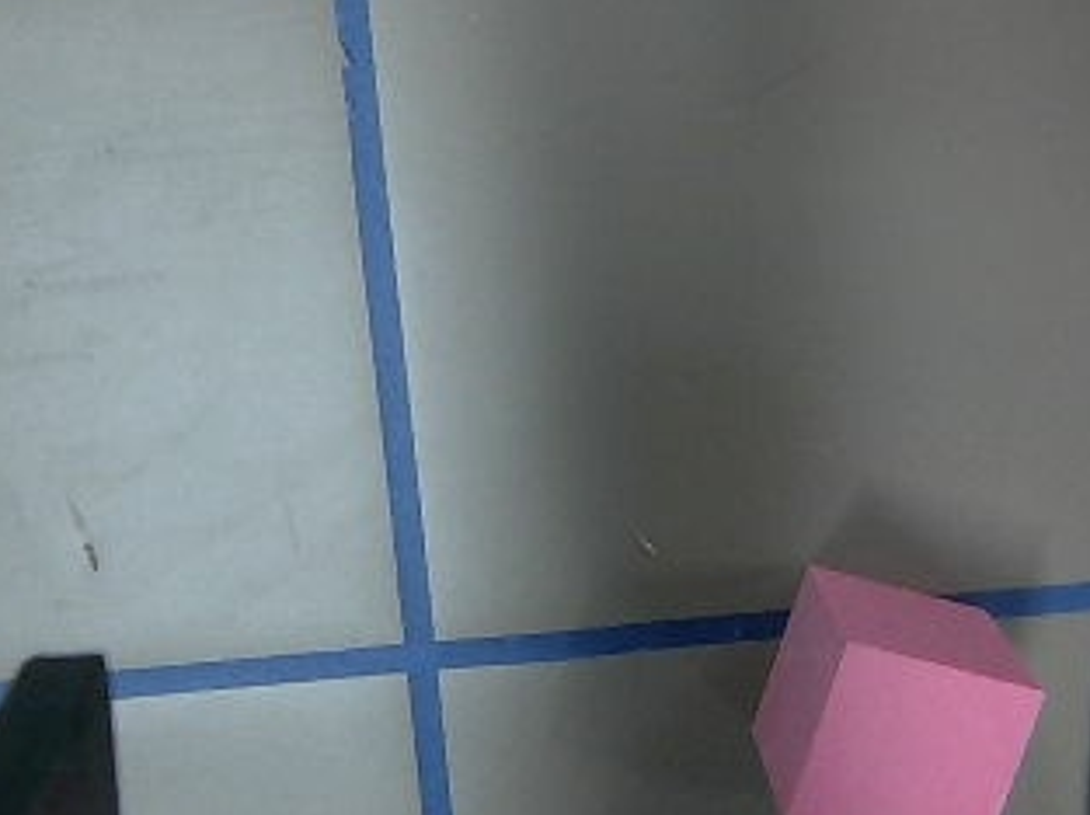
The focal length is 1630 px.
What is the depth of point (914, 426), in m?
0.502
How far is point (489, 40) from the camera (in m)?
0.480
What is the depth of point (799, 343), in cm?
49.7
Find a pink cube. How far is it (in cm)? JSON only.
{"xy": [900, 701], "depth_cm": 45.6}
